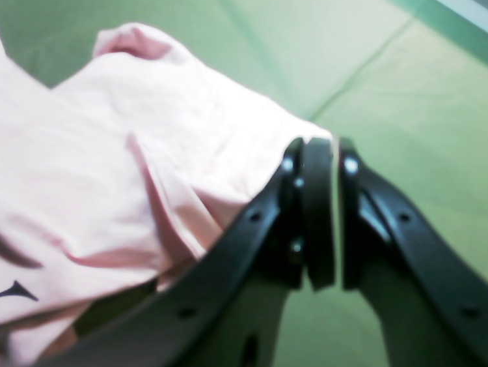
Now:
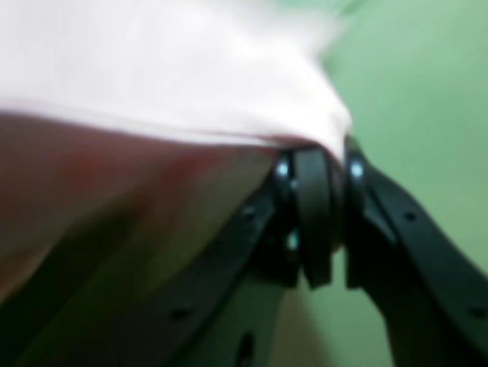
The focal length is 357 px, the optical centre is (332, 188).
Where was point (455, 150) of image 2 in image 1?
[442, 175]
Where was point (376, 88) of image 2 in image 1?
[381, 130]
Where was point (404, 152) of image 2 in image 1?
[403, 175]
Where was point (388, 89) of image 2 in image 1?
[390, 131]
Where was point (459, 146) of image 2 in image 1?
[445, 171]
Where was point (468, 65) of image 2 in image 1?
[450, 114]
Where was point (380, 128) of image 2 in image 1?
[385, 158]
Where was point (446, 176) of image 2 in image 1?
[435, 193]
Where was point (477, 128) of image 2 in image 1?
[458, 159]
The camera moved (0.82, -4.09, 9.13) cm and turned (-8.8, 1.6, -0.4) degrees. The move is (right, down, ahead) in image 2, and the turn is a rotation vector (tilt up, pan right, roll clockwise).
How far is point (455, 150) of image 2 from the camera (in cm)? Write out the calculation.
Match in image 1: (442, 175)
Lens distortion: small
Without the rotation = (442, 175) rotated by (8.8, -1.6, 0.4) degrees = (433, 120)
Parallax in y = 120 − 150 = -30 px
Pixels from centre = 120 − 188 = -68 px
Depth = (focal length × move down − pixels from centre × move ahead) ÷ parallax = (357 × (-4.09) − (-68) × 9.13) ÷ (-30) = (-1460.13 − (-620.84)) ÷ (-30) = -839.29 ÷ (-30) = 28.0 cm
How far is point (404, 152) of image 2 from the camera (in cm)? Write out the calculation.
Match in image 1: (403, 175)
Lens distortion: small
Without the rotation = (403, 175) rotated by (8.8, -1.6, 0.4) degrees = (394, 120)
Parallax in y = 120 − 152 = -32 px
Pixels from centre = 120 − 188 = -68 px
Depth = (focal length × move down − pixels from centre × move ahead) ÷ parallax = (357 × (-4.09) − (-68) × 9.13) ÷ (-32) = (-1460.13 − (-620.84)) ÷ (-32) = -839.29 ÷ (-32) = 26.2 cm
